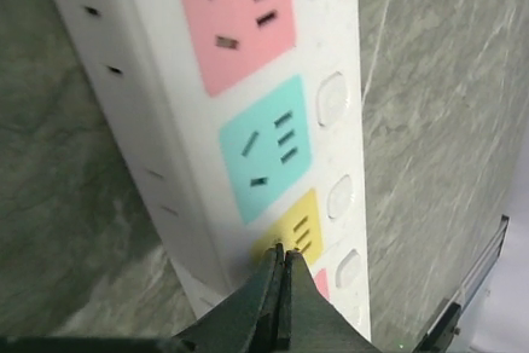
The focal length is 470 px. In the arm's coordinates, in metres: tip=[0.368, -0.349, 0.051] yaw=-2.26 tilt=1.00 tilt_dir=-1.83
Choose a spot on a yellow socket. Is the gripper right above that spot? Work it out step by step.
Yellow socket: at (297, 227)
Going straight down, the gripper lands at: (203, 222)
Gap right in the image ≈ 0.013 m
Gap up in the image ≈ 0.003 m
Image right, in the arm's axes = (cos(yaw), sin(yaw)) = (cos(-2.26), sin(-2.26)) = (-0.636, -0.772)
Image up, in the arm's axes = (-sin(yaw), cos(yaw)) = (0.772, -0.636)
Move = gap right * image right + gap up * image up = 0.013 * (-0.636, -0.772) + 0.003 * (0.772, -0.636) = (-0.006, -0.012) m
Goal = tip + move = (0.368, -0.349) + (-0.006, -0.012) = (0.362, -0.361) m
Distance to move = sqrt((-0.006)^2 + (-0.012)^2) = 0.013 m
Lined up (within 0.02 m)? 0.013 < 0.02, so yes
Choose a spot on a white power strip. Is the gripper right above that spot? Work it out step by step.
White power strip: at (271, 92)
Going straight down, the gripper lands at: (203, 222)
Gap right in the image ≈ 0.000 m
Gap up in the image ≈ 0.053 m
Image right, in the arm's axes = (cos(yaw), sin(yaw)) = (cos(-2.26), sin(-2.26)) = (-0.636, -0.772)
Image up, in the arm's axes = (-sin(yaw), cos(yaw)) = (0.772, -0.636)
Move = gap right * image right + gap up * image up = 0.000 * (-0.636, -0.772) + 0.053 * (0.772, -0.636) = (0.041, -0.034) m
Goal = tip + move = (0.368, -0.349) + (0.041, -0.034) = (0.409, -0.383) m
Distance to move = sqrt(0.041^2 + (-0.034)^2) = 0.053 m
Lined up (within 0.02 m)? 0.053 >= 0.02, so no
